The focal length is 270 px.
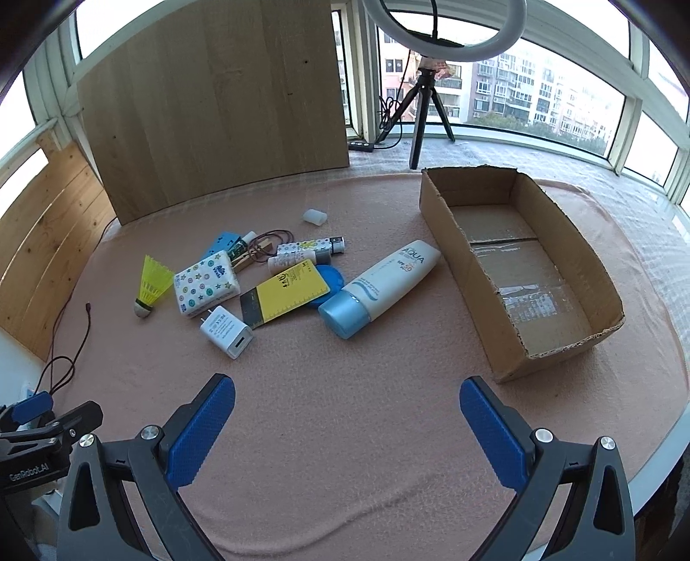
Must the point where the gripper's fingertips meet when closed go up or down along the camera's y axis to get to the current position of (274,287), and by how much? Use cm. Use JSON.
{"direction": "up", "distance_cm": 5.0}

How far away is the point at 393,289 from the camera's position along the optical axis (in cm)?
24.8

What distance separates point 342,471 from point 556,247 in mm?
357

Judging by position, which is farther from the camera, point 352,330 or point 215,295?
point 215,295

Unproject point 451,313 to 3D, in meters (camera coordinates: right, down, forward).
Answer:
(0.107, 0.014, 0.255)

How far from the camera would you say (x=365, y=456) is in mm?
189

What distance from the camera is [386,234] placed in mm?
326

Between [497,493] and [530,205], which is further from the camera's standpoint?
[530,205]

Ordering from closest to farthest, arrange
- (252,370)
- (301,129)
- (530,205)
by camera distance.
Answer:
(252,370), (530,205), (301,129)

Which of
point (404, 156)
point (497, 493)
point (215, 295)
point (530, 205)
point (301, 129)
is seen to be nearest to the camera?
point (497, 493)

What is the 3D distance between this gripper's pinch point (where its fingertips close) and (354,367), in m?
0.108

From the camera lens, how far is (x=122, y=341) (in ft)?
0.890

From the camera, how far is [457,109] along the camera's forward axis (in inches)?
18.75

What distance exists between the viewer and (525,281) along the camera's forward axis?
0.863 feet

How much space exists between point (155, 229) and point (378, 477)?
0.540 meters

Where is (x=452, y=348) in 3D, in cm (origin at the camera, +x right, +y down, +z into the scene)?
(10.0, 4.6, 23.5)

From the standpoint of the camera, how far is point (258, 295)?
0.926ft

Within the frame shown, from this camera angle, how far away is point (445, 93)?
44.9 centimetres

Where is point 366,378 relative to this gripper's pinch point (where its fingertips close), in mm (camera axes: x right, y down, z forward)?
(16, 33, 98)

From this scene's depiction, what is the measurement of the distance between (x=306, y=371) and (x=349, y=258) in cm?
14.0

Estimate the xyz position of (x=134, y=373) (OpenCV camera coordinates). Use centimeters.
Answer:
(-26.3, 9.2, 24.4)

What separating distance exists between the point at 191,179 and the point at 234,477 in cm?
50.2

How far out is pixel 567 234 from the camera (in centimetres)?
24.2

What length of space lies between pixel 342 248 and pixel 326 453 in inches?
8.61

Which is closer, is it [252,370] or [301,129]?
[252,370]

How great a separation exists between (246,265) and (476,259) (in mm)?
262

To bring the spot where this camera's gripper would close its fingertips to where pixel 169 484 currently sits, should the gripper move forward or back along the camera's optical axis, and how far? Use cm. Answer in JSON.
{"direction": "back", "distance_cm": 8.5}
